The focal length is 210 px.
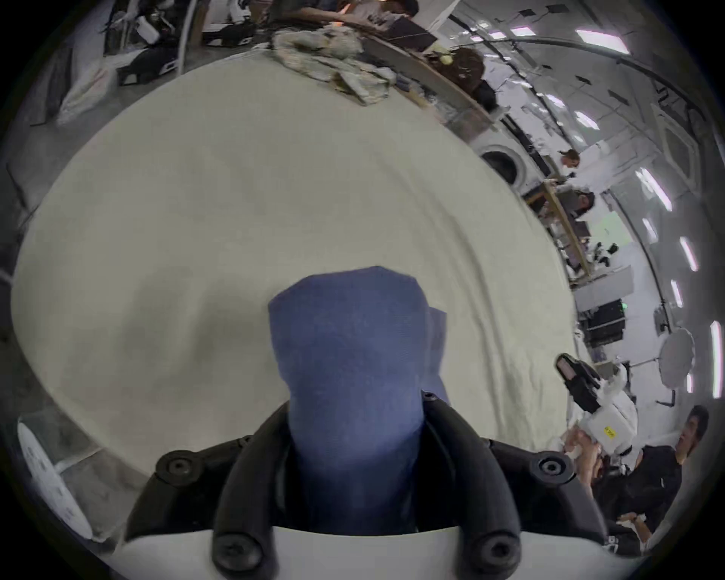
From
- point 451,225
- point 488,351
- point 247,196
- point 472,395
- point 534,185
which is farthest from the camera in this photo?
point 534,185

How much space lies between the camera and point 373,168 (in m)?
0.283

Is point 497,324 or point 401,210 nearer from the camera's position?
point 401,210

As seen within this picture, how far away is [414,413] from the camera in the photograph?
7.2 cm

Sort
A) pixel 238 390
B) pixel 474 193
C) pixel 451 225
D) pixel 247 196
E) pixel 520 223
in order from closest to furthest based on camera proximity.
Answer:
pixel 238 390
pixel 247 196
pixel 451 225
pixel 474 193
pixel 520 223

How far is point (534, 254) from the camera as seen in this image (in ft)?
1.954

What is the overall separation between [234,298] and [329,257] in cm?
9.6

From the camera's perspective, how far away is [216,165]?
6.62 inches

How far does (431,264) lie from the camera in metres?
0.275

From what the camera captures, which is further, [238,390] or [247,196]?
[247,196]

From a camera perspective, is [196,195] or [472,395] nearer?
[196,195]

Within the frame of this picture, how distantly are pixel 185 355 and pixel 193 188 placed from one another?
155mm

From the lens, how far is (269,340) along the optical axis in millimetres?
157

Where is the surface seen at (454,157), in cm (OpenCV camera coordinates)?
(26.5, -38.3, 50.6)

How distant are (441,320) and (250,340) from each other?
0.217m

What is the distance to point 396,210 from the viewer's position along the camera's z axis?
0.904 feet

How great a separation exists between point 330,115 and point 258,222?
264 millimetres

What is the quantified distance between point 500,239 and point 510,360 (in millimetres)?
292

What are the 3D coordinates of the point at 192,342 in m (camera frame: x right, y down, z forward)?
(-0.128, 0.039, 0.126)

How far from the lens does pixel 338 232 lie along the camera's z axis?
0.218 m

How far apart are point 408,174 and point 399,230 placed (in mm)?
138

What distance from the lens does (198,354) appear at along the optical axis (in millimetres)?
126

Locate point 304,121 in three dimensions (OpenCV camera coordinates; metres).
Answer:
(-0.087, -0.255, 0.251)
